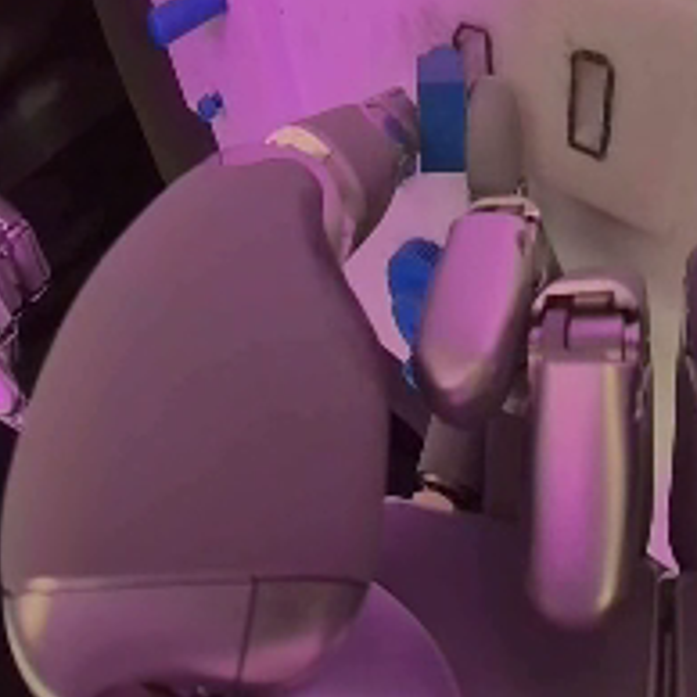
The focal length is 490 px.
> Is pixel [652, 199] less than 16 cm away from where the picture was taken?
Yes.
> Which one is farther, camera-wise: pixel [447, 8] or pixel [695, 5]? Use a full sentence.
Of pixel [447, 8] and pixel [695, 5], the camera is farther from pixel [447, 8].
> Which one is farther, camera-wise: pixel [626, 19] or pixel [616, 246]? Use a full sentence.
Between pixel [626, 19] and pixel [616, 246], the object deeper in the scene is pixel [616, 246].
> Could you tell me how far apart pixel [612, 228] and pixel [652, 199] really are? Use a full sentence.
The actual distance between pixel [612, 228] and pixel [652, 199] is close to 1.4 cm.
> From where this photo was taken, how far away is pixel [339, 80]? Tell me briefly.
The image puts pixel [339, 80] at a depth of 16.0 cm.
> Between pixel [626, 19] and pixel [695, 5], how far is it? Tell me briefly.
The 3D distance between pixel [695, 5] and pixel [626, 19] comes to 1.6 cm.
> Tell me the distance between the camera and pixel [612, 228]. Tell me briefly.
In camera coordinates, pixel [612, 228] has a depth of 11.7 cm.
